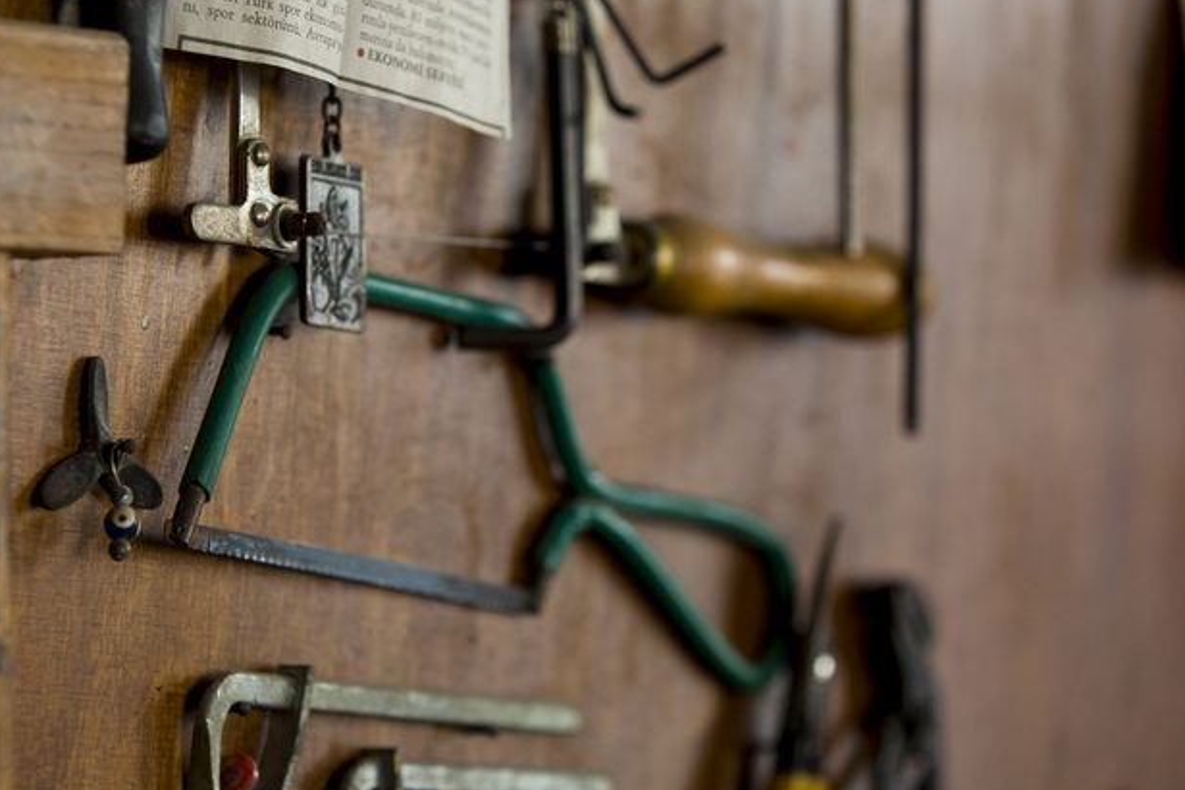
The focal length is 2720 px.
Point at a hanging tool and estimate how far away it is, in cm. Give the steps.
Pixel: (555, 534)
Edge pixels: (214, 395), (787, 604)
Size in the image = √((787 - 214)² + (604 - 395)²) = 610 px
Real size ≈ 18.6 cm
Depth = focal length · real size / size in the image = 2720 · 18.6 / 610 = 82.9 cm
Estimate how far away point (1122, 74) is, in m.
1.080
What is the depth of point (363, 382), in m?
0.791
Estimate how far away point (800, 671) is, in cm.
90.4
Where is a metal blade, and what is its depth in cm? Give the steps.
Pixel: (361, 571)
Edge pixels: (184, 540), (534, 605)
Size in the image = √((534 - 184)² + (605 - 540)²) = 356 px
Real size ≈ 10.3 cm
Depth = focal length · real size / size in the image = 2720 · 10.3 / 356 = 78.7 cm
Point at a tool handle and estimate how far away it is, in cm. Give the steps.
Pixel: (765, 278)
Edge pixels: (634, 255), (902, 303)
Size in the image = √((902 - 634)² + (303 - 255)²) = 272 px
Real size ≈ 8.7 cm
Depth = focal length · real size / size in the image = 2720 · 8.7 / 272 = 87.0 cm
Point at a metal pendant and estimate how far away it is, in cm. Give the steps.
Pixel: (334, 245)
Edge pixels: (332, 160), (336, 328)
Size in the image = √((336 - 332)² + (328 - 160)²) = 168 px
Real size ≈ 4.6 cm
Depth = focal length · real size / size in the image = 2720 · 4.6 / 168 = 74.5 cm
